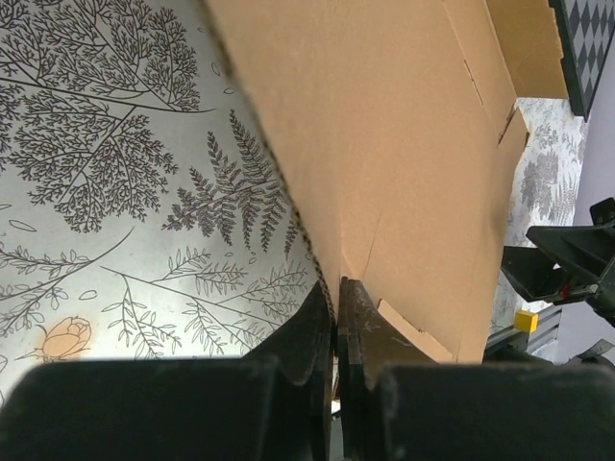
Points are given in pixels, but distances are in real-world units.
| the spot at (529, 231) to the spot at (105, 306) straight line | 374 mm. |
| the spot at (155, 149) to the spot at (88, 293) straight line | 71 mm. |
| the spot at (45, 186) to the spot at (356, 108) straight line | 169 mm. |
| camera-to-spot at (155, 149) distance | 200 mm. |
| the spot at (142, 33) depth (from camera) | 189 mm. |
| distance camera to the spot at (529, 231) | 394 mm. |
